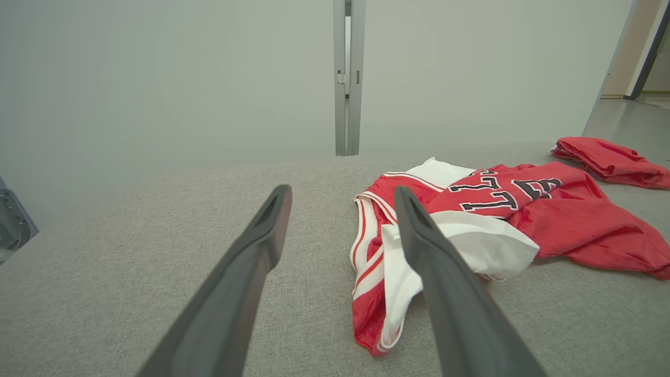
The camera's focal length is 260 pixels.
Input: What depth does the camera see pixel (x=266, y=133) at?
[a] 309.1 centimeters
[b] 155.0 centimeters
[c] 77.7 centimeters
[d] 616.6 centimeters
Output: c
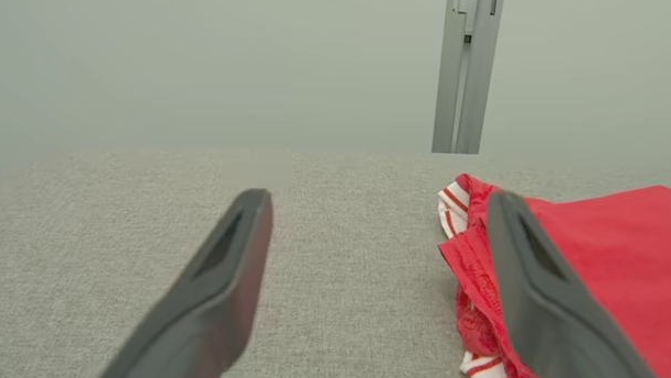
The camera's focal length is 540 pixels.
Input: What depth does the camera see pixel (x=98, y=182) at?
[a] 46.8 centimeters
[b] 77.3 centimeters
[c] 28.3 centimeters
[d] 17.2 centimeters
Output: a
